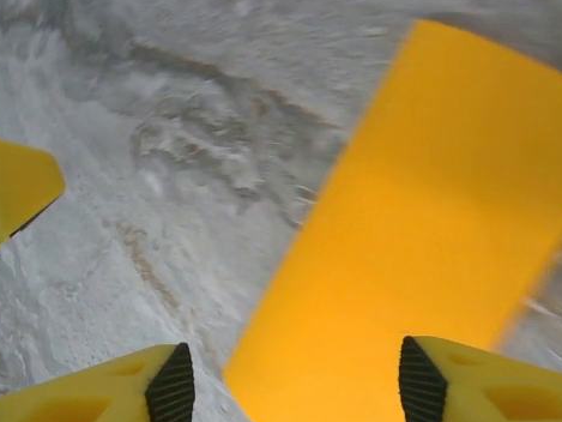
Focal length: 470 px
point (364, 273) depth from viewpoint: 22 cm
d(point (511, 363), point (254, 341)): 18 cm
estimated depth of point (230, 172): 26 cm
point (511, 363) or point (267, 115) farther away: Point (267, 115)
point (254, 341) depth value: 25 cm
camera range to point (457, 419): 7 cm
Distance (point (364, 273), point (267, 115)): 10 cm
